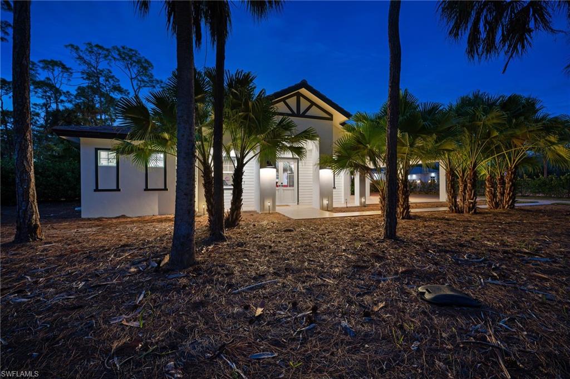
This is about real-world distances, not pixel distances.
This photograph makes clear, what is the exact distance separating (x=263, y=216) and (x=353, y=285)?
646cm

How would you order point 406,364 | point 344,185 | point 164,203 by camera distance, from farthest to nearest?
point 344,185 > point 164,203 > point 406,364

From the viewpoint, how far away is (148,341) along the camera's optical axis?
195 centimetres

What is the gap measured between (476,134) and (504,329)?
8.72m

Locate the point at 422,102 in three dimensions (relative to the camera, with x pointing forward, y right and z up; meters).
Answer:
(7.13, 4.09, 2.60)

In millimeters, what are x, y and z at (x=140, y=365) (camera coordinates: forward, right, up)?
(1697, -1023, -1250)

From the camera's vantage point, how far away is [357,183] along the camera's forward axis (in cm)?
1335

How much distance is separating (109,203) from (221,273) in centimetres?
871

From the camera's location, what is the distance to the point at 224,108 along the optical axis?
234 inches

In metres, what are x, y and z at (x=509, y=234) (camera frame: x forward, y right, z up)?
(5.43, 5.08, -1.02)

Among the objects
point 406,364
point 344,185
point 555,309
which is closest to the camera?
point 406,364

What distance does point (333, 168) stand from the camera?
7.38 metres

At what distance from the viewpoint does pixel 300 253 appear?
4.25 m

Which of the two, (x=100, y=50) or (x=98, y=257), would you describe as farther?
(x=100, y=50)

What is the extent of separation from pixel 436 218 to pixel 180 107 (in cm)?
815

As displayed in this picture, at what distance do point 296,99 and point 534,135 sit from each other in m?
8.65

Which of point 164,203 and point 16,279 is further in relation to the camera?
point 164,203

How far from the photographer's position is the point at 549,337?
193cm

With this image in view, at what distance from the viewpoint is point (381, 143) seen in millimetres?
6969

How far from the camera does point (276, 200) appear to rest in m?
11.4

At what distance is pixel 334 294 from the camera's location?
2734mm

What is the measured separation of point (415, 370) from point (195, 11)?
6.94 m
